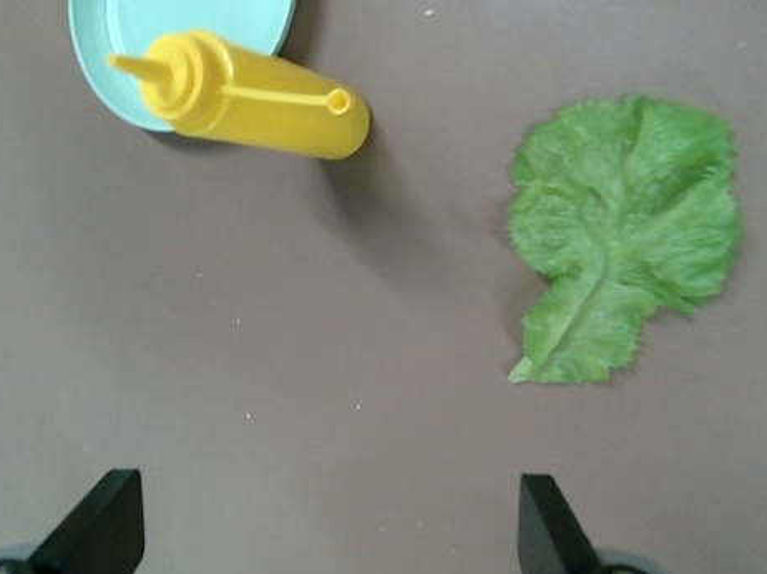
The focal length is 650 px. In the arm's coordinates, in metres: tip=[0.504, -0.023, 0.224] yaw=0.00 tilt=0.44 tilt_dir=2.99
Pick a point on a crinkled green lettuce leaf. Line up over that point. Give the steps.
Crinkled green lettuce leaf: at (625, 218)
Where the gripper would land: (518, 343)
Error right in the image ≈ 0.054 m
Error up in the image ≈ 0.069 m
Image right, in the arm's axes = (cos(yaw), sin(yaw)) = (cos(0.00), sin(0.00)) = (1.000, 0.000)
Image up, in the arm's axes = (-sin(yaw), cos(yaw)) = (0.000, 1.000)
Move = error right · image right + error up · image up = 0.054 · (1.000, 0.000) + 0.069 · (0.000, 1.000) = (0.054, 0.069) m
Target = tip + move = (0.504, -0.023) + (0.054, 0.069) = (0.558, 0.046) m
Distance to move = √(0.054² + 0.069²) = 0.088 m
Lined up to begin with (within 0.02 m)? 0.088 ≥ 0.02, so no
